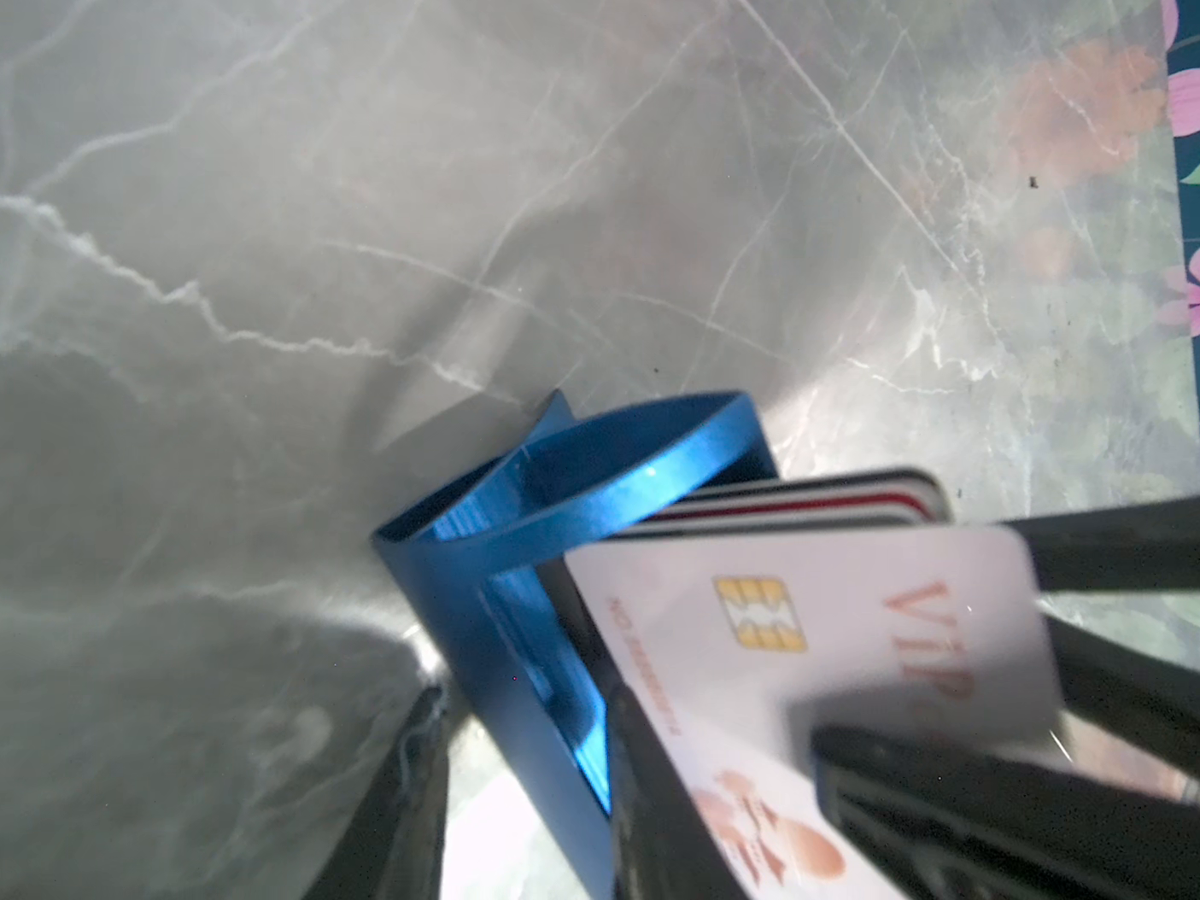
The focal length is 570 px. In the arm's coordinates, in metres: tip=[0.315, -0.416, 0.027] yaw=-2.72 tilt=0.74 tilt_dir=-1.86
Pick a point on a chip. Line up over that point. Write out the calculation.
Chip: pixel (756, 614)
Where the gripper would land: (541, 711)
Offset right in the picture ≈ 0.014 m
Offset up in the picture ≈ 0.021 m
Picture right, in the arm's axes = (cos(yaw), sin(yaw)) = (cos(-2.72), sin(-2.72)) = (-0.912, -0.409)
Picture up, in the arm's axes = (-sin(yaw), cos(yaw)) = (0.409, -0.912)
Move = offset right · picture right + offset up · picture up = 0.014 · (-0.912, -0.409) + 0.021 · (0.409, -0.912) = (-0.004, -0.025) m
Target = tip + move = (0.315, -0.416) + (-0.004, -0.025) = (0.311, -0.441) m
Length of the move = √((-0.004)² + (-0.025)²) = 0.025 m
Lined up to begin with (within 0.02 m)? 0.025 ≥ 0.02, so no
